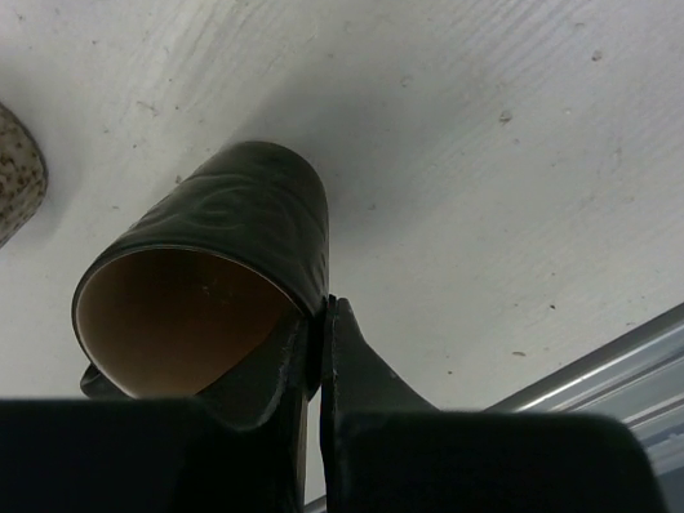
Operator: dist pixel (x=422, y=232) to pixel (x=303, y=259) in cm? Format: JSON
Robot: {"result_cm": 7.4}
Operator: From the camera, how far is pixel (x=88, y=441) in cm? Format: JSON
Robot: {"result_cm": 3.7}
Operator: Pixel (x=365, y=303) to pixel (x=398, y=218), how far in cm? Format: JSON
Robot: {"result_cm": 4.8}
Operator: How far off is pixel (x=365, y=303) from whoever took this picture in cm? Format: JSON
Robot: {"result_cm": 22.5}
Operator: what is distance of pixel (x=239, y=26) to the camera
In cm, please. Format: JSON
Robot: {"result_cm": 15.8}
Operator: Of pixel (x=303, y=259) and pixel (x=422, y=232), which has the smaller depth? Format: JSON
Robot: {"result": "pixel (x=303, y=259)"}
